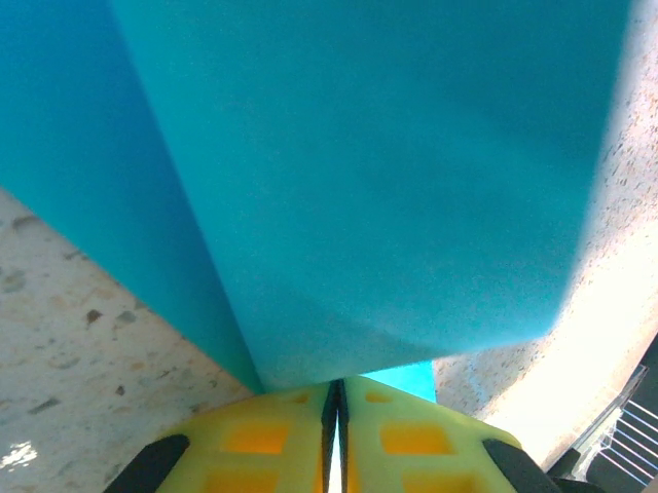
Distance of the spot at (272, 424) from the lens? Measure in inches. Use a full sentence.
The spot at (272, 424) has a depth from the camera of 2.7in.

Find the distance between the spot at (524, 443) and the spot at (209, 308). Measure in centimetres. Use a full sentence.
A string stretched from the spot at (524, 443) to the spot at (209, 308) would measure 27.8cm.

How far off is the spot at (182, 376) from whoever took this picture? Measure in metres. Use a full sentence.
Relative to the camera, the spot at (182, 376) sits at a depth of 0.065m.

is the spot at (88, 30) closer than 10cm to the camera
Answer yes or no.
yes

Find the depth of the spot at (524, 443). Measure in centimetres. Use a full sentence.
The depth of the spot at (524, 443) is 26.4cm.

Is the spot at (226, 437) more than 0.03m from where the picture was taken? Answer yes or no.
yes

